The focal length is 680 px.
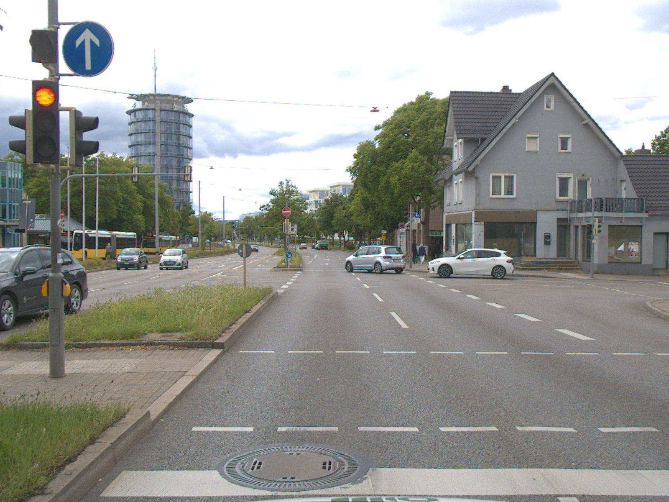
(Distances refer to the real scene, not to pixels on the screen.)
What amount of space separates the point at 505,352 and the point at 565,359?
86 cm

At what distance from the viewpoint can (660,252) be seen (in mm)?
39973

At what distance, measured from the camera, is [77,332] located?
989 cm

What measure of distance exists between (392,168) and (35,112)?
175 feet

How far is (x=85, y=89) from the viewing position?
7506mm

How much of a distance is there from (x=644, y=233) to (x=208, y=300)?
33.3 metres

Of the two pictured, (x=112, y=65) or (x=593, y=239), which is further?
(x=593, y=239)

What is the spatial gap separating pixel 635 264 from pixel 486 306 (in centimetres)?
2598

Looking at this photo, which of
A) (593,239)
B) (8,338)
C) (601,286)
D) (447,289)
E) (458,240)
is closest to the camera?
(8,338)

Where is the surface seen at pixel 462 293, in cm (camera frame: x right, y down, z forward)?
(425, 135, 2227)

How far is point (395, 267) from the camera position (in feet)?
126

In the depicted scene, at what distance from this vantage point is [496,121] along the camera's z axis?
47.1 metres

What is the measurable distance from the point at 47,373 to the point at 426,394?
14.5 feet

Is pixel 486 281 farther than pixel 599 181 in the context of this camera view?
No

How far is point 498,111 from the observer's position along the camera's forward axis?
1874 inches

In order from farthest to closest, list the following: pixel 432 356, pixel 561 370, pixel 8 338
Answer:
pixel 8 338
pixel 432 356
pixel 561 370

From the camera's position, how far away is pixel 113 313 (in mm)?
11385

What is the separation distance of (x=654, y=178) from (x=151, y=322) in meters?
38.4

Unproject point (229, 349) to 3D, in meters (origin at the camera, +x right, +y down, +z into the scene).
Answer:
(-1.53, 1.37, 9.87)

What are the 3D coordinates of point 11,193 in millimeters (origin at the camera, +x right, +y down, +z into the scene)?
(-30249, -5189, 64031)

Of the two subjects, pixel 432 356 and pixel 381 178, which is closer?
pixel 432 356

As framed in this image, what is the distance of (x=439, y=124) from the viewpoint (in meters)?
59.8

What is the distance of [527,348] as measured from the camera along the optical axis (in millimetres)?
10448
